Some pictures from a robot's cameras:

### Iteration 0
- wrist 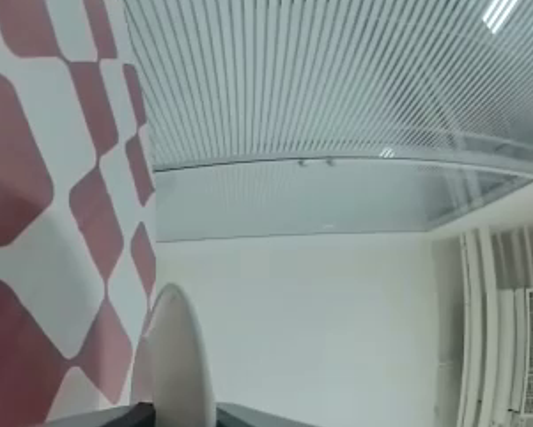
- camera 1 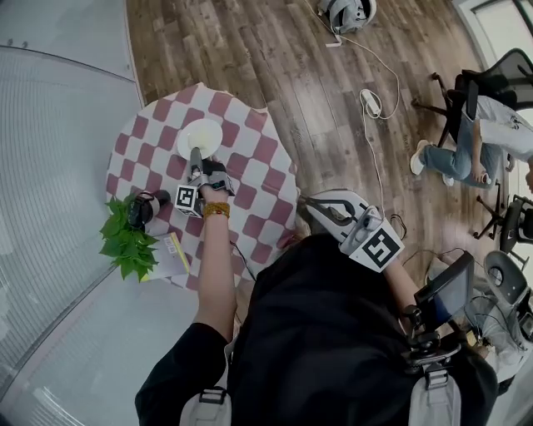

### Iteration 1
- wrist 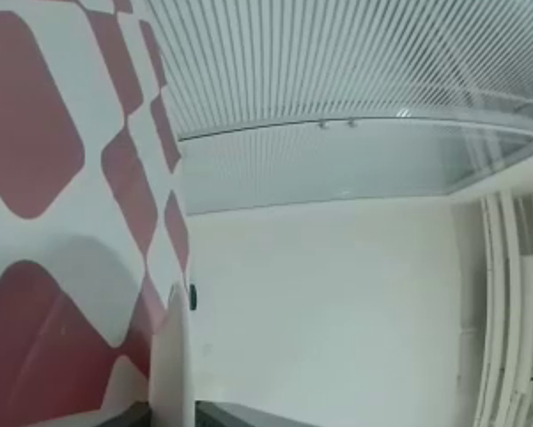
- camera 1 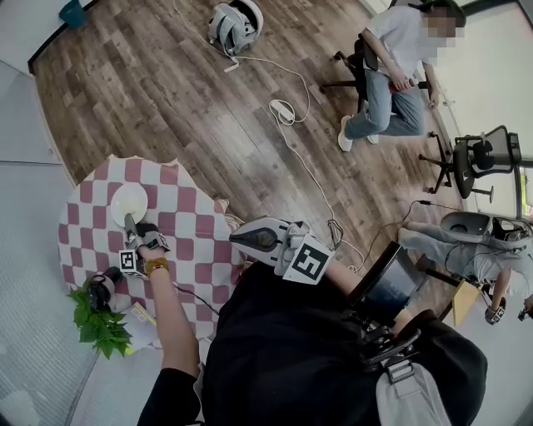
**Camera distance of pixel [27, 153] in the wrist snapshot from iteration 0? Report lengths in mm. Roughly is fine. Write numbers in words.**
One hundred fifteen millimetres.

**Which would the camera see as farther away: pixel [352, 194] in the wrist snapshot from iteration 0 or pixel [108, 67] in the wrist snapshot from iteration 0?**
Pixel [352, 194] in the wrist snapshot from iteration 0.

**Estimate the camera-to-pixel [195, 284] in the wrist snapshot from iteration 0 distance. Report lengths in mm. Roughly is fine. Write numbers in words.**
Two thousand three millimetres.

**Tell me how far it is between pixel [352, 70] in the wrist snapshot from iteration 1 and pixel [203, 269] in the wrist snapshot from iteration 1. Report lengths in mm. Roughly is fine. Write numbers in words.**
One thousand seven hundred forty-one millimetres.

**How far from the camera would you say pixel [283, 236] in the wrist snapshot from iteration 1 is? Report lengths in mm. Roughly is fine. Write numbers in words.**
Two thousand one hundred twenty-five millimetres.

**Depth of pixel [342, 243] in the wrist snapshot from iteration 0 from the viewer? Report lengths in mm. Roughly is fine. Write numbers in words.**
Two thousand one hundred ninety-seven millimetres.

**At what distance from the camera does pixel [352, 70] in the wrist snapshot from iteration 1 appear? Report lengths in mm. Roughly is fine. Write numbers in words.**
Seven hundred thirty-six millimetres.

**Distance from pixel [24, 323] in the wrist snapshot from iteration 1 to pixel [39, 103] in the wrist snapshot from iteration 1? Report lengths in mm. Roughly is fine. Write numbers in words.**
Ninety-eight millimetres.

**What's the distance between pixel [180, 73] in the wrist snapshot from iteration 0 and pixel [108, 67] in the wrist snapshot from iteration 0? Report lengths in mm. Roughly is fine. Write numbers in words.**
Three hundred seventy-seven millimetres.

